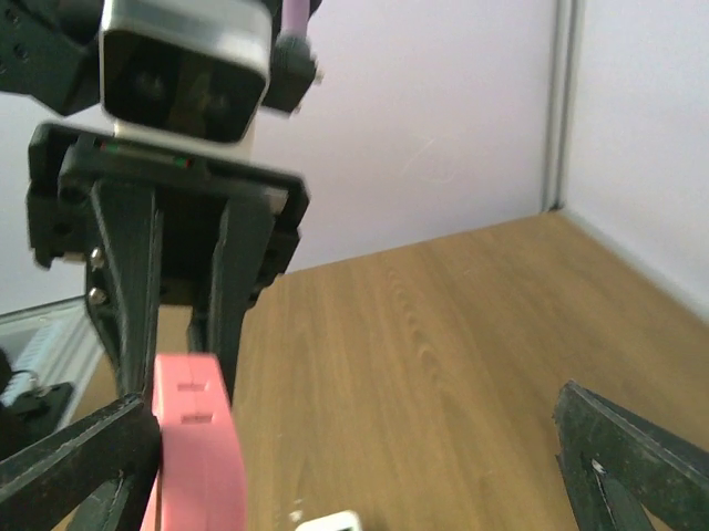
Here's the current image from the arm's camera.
The Euclidean distance from the gripper fingertips to the pink block seen at column 199, row 454 is 3.6 cm.
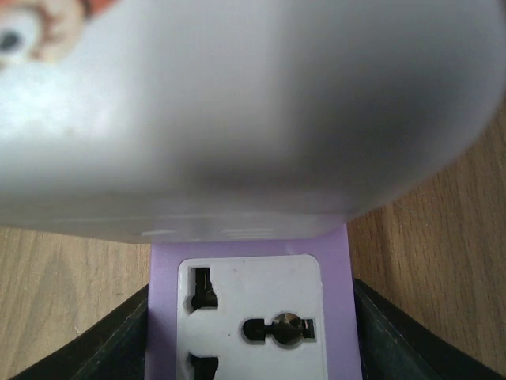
The Euclidean distance from the gripper fingertips to the purple plug seen at column 250, row 309 is 2.5 cm.
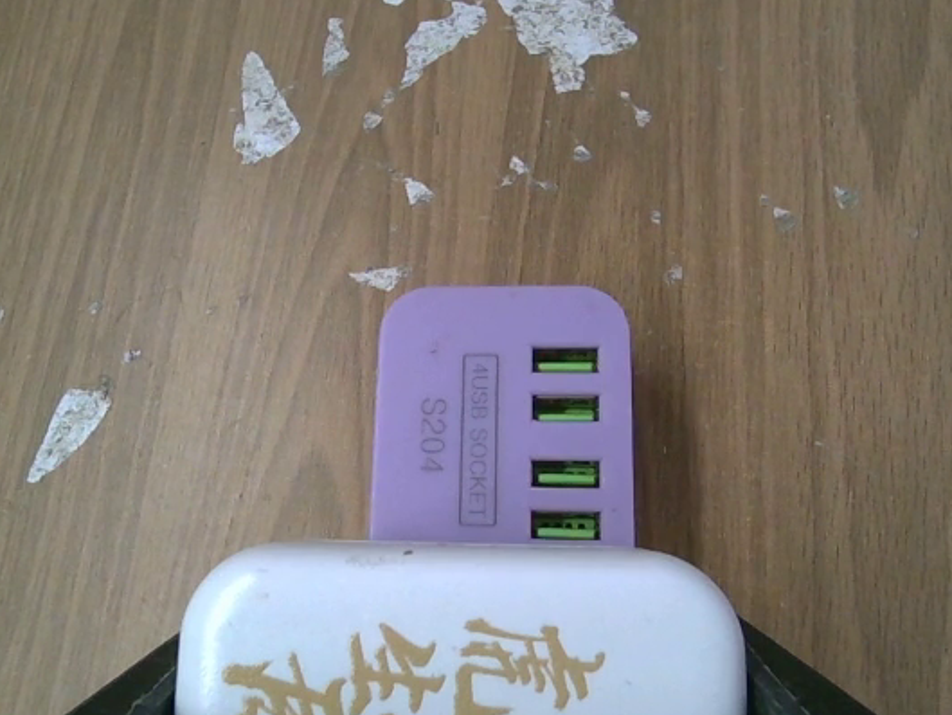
The Euclidean distance from the gripper fingertips to the purple socket is 4.9 cm.
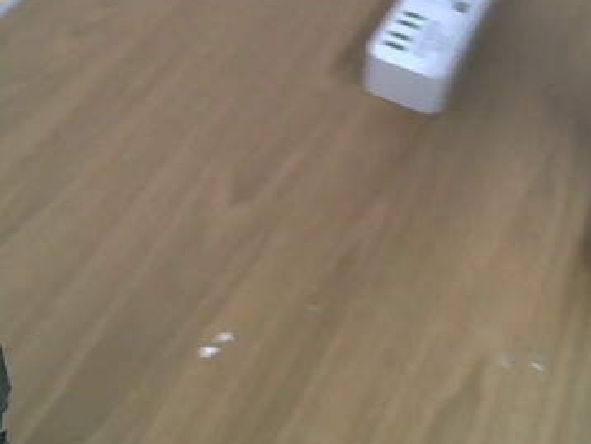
The Euclidean distance from the gripper fingertips to the white power strip is 34.1 cm.
